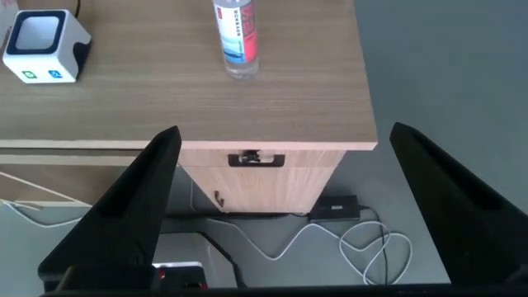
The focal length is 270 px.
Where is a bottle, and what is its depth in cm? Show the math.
Pixel: (242, 46)
Edges: (221, 40), (257, 37)
Size in pixels = sqrt((257 - 221)^2 + (40 - 37)^2) = 36 px
Real size ≈ 5.5 cm
Distance from the camera = focal length * real size / size in pixels = 270 * 5.5 / 36 = 41.2 cm
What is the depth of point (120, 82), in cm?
48.7
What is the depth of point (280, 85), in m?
0.481
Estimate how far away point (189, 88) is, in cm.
47.9
